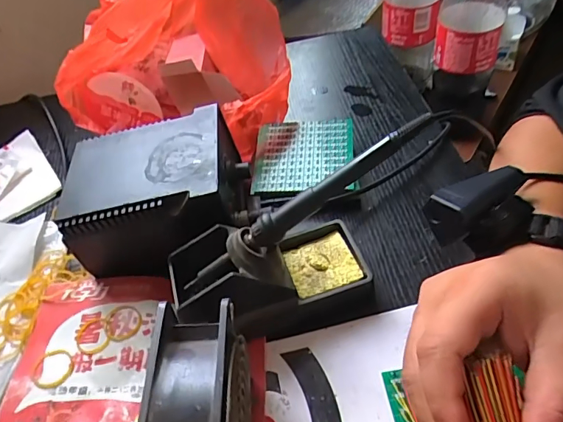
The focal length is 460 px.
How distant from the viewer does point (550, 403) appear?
0.206m

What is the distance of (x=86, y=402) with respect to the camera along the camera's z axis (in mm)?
345

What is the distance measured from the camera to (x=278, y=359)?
35.1 cm

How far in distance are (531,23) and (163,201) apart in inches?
37.87

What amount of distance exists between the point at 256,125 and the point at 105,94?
0.170 meters

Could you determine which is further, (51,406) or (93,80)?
(93,80)

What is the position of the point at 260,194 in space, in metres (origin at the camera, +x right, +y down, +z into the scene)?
(-0.020, -0.016, 0.441)

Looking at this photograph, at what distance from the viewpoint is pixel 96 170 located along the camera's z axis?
38.7cm

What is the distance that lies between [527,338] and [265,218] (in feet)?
0.584

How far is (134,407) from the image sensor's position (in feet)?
1.109

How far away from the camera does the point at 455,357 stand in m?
0.207

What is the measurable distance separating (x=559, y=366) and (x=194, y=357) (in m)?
0.177

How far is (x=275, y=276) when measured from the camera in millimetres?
338

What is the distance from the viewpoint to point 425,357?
0.695ft

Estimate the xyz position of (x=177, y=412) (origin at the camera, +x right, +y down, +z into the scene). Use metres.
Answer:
(-0.050, 0.096, 0.218)

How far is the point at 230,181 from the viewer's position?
15.91 inches

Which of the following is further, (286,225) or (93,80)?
(93,80)

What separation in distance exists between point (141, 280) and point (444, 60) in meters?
0.606

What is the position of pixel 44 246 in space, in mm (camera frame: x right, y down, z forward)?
(-236, 36, 456)

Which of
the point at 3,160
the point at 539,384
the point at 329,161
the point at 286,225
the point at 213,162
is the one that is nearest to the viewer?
the point at 539,384

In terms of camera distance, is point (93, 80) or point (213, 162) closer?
point (213, 162)

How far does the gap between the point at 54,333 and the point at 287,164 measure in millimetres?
257

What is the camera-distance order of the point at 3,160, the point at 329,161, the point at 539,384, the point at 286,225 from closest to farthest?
the point at 539,384, the point at 286,225, the point at 329,161, the point at 3,160
